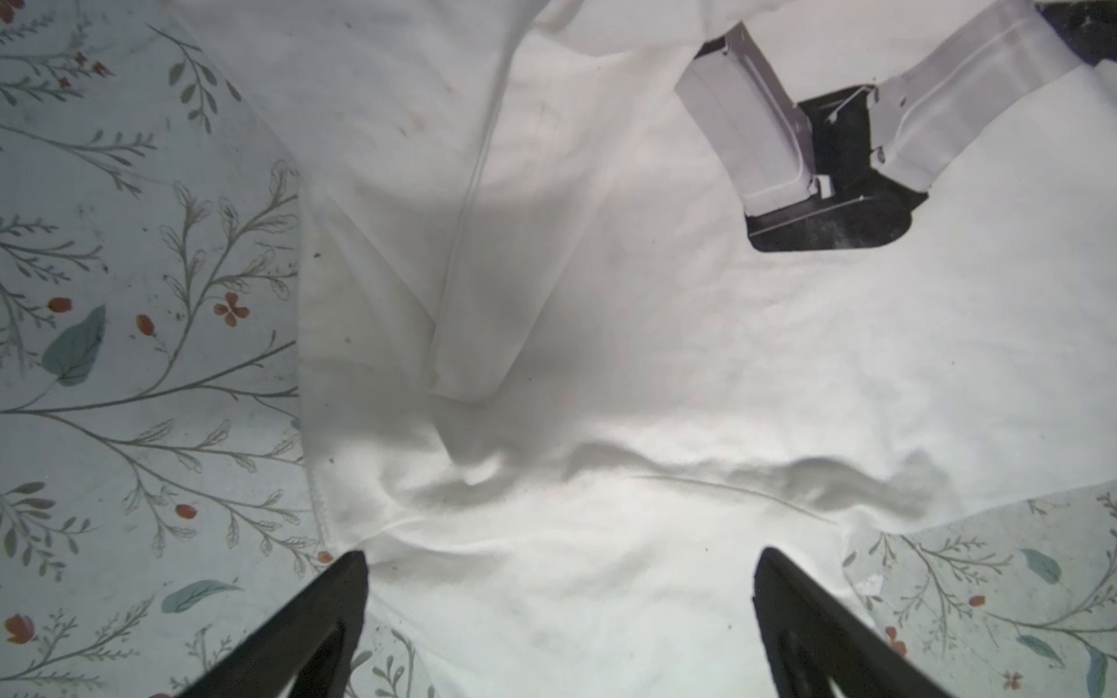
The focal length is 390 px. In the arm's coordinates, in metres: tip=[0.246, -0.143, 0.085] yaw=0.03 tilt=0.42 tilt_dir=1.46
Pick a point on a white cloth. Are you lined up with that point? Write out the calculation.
White cloth: at (735, 401)
Spot straight below the gripper: (544, 468)
Gap right in the image ≈ 0.083 m
Gap up in the image ≈ 0.027 m
Image right, in the arm's axes = (cos(yaw), sin(yaw)) = (cos(0.03), sin(0.03)) = (1.000, 0.030)
Image up, in the arm's axes = (-sin(yaw), cos(yaw)) = (-0.030, 1.000)
Move = gap right × image right + gap up × image up = 0.083 × (1.000, 0.030) + 0.027 × (-0.030, 1.000) = (0.082, 0.029) m
Target = tip + move = (0.246, -0.143) + (0.082, 0.029) = (0.328, -0.114) m
Distance to move = √(0.082² + 0.029²) = 0.087 m
Lined up (within 0.02 m)? 0.087 ≥ 0.02, so no
